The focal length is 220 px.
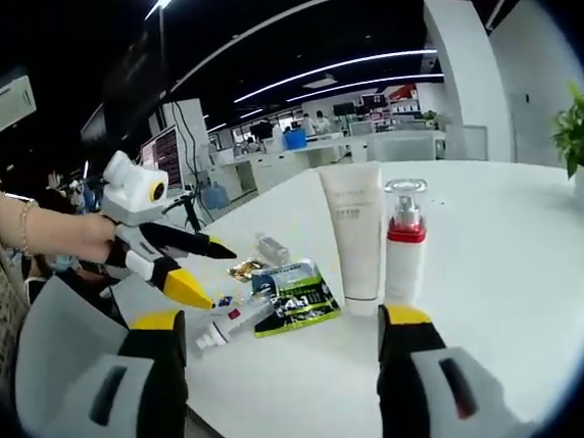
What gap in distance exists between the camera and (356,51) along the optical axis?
3.338 m

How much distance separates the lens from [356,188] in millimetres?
190

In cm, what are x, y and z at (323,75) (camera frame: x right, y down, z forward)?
(87.4, -379.4, 471.8)

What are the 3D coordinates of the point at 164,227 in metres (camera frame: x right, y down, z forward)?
(-0.163, 0.011, 0.242)

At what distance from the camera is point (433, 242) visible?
1.107ft

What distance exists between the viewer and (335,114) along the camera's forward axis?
4930 mm

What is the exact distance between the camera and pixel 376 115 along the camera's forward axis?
439.8cm

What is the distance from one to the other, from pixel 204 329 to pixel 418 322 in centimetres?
29.7

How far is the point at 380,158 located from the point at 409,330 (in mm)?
1309

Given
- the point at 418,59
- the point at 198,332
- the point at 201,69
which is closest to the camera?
the point at 198,332

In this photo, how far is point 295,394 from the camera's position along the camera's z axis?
165mm

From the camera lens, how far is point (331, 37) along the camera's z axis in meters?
2.702

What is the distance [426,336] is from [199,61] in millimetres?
4102

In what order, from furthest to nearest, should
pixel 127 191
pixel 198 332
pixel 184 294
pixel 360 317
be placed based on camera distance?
pixel 198 332, pixel 360 317, pixel 127 191, pixel 184 294

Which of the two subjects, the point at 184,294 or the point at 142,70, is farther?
the point at 142,70

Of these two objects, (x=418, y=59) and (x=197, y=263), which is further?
(x=418, y=59)

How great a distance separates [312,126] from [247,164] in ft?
7.318

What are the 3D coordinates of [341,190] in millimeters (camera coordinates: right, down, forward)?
(47, -27, 197)

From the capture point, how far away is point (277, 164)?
2.942 metres

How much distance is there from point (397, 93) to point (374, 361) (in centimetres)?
623.8

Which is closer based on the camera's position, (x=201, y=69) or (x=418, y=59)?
(x=201, y=69)

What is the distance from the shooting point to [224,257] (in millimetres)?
298

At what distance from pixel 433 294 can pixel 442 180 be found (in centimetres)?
55.3
